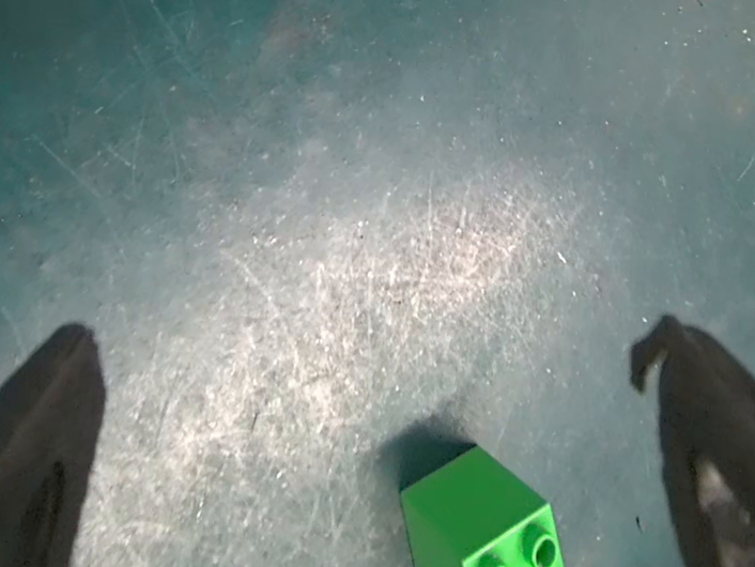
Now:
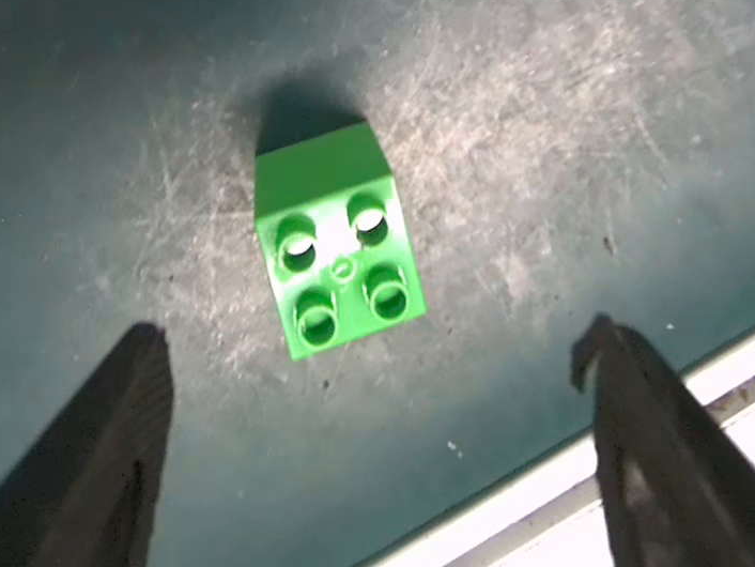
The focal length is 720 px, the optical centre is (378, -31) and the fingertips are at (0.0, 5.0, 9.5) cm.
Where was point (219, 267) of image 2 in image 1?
out of view
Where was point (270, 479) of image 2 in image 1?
out of view
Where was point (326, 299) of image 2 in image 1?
out of view
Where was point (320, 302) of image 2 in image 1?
out of view
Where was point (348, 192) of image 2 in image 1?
[520, 523]
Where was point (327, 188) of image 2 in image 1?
[502, 522]
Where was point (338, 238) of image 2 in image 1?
[518, 565]
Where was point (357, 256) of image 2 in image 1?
out of view
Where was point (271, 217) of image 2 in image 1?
[470, 558]
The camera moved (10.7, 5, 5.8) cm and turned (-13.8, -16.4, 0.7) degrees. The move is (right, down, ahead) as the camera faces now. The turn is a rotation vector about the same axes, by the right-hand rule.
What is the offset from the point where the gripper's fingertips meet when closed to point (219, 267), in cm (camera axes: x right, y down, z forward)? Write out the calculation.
Match in image 1: out of view, so can't triangulate
Estimated depth ≈ 18.6 cm
Right of the camera ≈ -4.1 cm
Down from the camera ≈ 7.2 cm
Offset = (right, down, depth) − fingertips = (-4.1, 7.2, 18.6) − (0.0, 5.0, 9.5) = (-4.1, 2.2, 9.1) cm
Between the fingers? no
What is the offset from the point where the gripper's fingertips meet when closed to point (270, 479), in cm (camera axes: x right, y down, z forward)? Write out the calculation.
Match in image 1: out of view, so can't triangulate
Estimated depth ≈ 19.2 cm
Right of the camera ≈ -2.9 cm
Down from the camera ≈ 12.8 cm
Offset = (right, down, depth) − fingertips = (-2.9, 12.8, 19.2) − (0.0, 5.0, 9.5) = (-2.9, 7.8, 9.7) cm
Between the fingers? no
